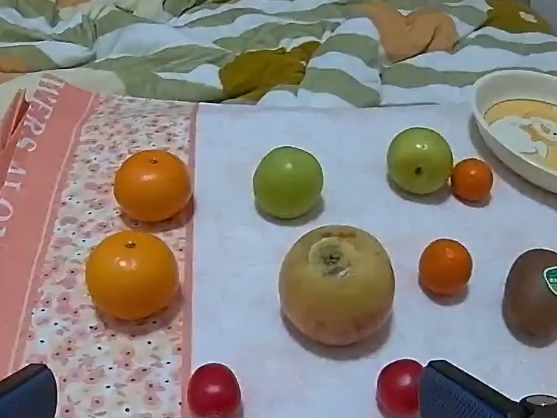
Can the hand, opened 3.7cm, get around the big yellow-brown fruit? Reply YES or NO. NO
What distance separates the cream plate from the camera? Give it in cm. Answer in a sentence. Looking through the camera, the cream plate is about 44.2cm away.
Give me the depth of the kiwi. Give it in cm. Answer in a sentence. The camera is separated from the kiwi by 32.6cm.
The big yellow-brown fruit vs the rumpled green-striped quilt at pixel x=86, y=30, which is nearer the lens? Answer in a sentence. Between the big yellow-brown fruit and the rumpled green-striped quilt, the one that comes first in depth is the big yellow-brown fruit.
